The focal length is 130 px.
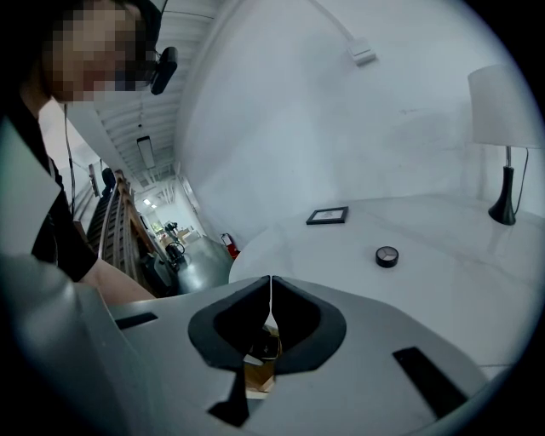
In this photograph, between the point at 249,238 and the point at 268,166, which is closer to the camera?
the point at 268,166

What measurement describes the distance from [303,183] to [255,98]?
58.5cm

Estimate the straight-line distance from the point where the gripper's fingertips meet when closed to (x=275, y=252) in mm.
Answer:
333

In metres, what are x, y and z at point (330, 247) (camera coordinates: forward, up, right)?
(0.334, -0.096, 0.172)

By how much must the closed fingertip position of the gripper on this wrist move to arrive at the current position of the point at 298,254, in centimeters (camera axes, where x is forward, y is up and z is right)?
(26.2, -7.0, 9.4)

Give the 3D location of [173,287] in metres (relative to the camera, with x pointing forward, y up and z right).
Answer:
(1.579, -1.176, -1.524)

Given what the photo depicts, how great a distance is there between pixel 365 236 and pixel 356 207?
0.670 ft

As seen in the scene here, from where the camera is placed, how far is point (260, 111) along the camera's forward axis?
63.2 centimetres

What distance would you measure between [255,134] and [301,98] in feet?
1.191

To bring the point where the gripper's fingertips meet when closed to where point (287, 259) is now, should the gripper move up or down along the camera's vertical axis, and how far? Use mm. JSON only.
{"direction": "down", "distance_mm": 85}

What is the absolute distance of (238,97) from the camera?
0.668 metres

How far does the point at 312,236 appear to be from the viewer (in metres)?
0.425

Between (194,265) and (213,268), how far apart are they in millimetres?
700

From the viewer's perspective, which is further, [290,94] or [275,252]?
[290,94]

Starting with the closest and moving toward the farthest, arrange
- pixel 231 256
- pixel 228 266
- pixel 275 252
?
pixel 275 252, pixel 228 266, pixel 231 256

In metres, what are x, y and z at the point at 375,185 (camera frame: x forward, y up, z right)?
(0.432, 0.116, 0.437)

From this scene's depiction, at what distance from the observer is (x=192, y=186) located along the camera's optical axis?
2.338 metres

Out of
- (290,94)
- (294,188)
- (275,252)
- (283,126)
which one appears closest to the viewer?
(275,252)

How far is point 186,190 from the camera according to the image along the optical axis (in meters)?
2.945

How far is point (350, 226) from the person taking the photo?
37.8 cm

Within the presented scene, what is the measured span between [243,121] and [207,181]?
1140 millimetres

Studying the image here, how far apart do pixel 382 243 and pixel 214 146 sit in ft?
4.671

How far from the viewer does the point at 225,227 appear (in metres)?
1.997

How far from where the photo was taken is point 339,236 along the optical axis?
14.20 inches

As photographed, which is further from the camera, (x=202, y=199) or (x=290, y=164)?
(x=202, y=199)

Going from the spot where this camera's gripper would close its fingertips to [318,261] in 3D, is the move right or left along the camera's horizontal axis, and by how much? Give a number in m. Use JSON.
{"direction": "right", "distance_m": 0.133}

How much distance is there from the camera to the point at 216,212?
6.371ft
